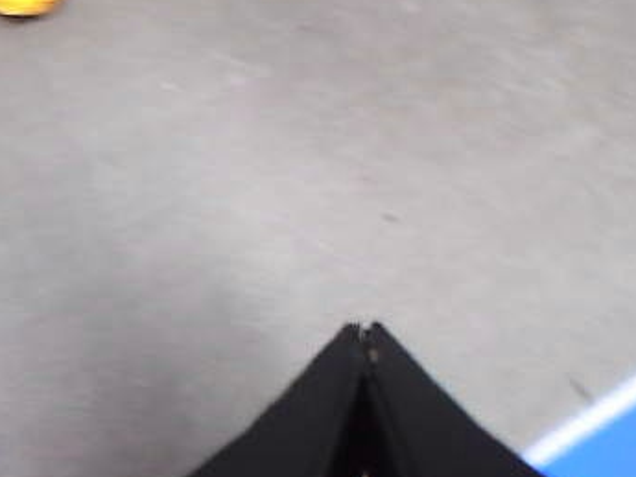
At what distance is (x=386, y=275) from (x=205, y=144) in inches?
4.64

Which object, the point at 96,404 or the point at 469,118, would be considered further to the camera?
the point at 469,118

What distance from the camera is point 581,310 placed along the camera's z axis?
1.236 ft

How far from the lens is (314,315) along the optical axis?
0.38 m

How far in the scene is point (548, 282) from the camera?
38.4 centimetres

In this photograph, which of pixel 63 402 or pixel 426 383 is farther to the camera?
pixel 63 402

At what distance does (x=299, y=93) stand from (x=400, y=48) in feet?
0.21

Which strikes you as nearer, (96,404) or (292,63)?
(96,404)

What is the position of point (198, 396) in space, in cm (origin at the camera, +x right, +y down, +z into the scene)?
(-5.0, 6.6, 36.0)

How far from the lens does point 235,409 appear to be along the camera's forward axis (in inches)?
14.04

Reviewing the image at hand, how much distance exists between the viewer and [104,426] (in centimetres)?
35.5

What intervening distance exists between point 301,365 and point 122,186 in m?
0.13

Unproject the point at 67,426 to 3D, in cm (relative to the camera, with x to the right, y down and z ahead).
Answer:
(-10.2, 7.6, 35.5)

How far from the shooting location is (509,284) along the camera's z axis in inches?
15.12

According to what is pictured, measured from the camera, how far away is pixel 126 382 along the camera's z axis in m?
0.36

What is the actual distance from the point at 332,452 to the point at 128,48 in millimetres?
407

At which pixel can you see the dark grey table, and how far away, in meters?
[222,162], 0.423 meters

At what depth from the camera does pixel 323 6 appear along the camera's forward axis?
0.48m
